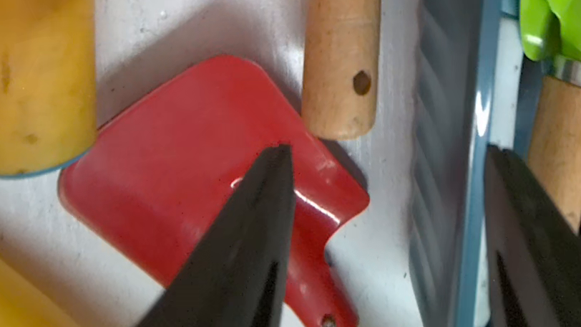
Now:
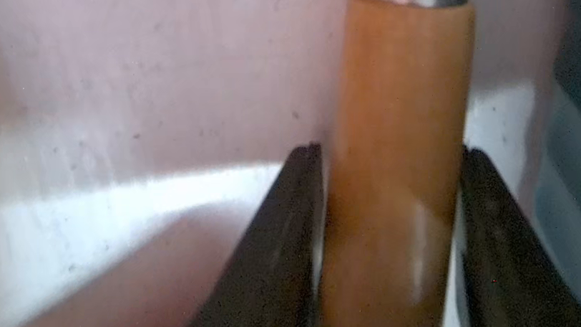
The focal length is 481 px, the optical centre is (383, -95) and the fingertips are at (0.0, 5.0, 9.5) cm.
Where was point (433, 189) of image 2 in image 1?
out of view
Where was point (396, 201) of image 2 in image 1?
out of view
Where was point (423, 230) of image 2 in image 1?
out of view
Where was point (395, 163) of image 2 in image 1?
out of view
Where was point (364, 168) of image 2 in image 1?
out of view
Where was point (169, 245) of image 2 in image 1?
[205, 19]
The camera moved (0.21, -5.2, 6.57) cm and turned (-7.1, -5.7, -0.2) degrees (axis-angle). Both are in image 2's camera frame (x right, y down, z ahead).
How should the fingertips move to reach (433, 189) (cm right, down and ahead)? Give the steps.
Match in image 1: out of view, so can't triangulate
Depth ≈ 7.7 cm
Right of the camera ≈ 0.8 cm
Down from the camera ≈ 4.3 cm
From the fingertips = (right, down, depth) - fingertips = (0.8, 4.3, 7.7) - (0.0, 5.0, 9.5) = (0.8, -0.7, -1.8) cm
Between the fingers? maybe
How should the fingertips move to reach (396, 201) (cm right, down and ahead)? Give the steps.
Match in image 1: out of view, so can't triangulate
Depth ≈ 7.6 cm
Right of the camera ≈ 0.2 cm
Down from the camera ≈ 4.4 cm
From the fingertips = (right, down, depth) - fingertips = (0.2, 4.4, 7.6) - (0.0, 5.0, 9.5) = (0.2, -0.6, -1.9) cm
Between the fingers? maybe
